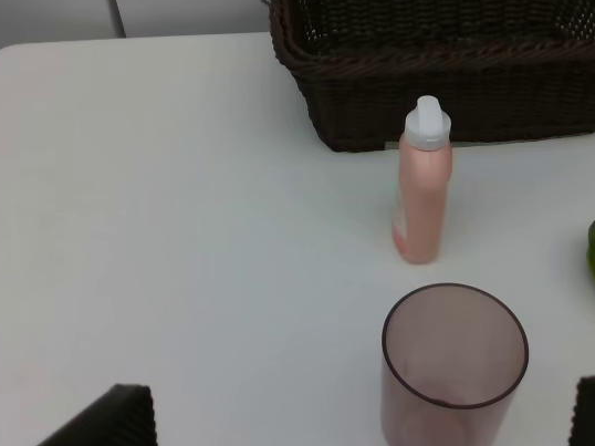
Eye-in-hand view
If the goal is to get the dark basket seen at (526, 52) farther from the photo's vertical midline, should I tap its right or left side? Left
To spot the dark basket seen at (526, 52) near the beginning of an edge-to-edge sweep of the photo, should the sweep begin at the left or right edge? Right
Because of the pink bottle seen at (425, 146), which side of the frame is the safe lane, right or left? Left
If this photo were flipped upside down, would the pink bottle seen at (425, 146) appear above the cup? No
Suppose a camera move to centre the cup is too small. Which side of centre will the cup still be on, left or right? Right
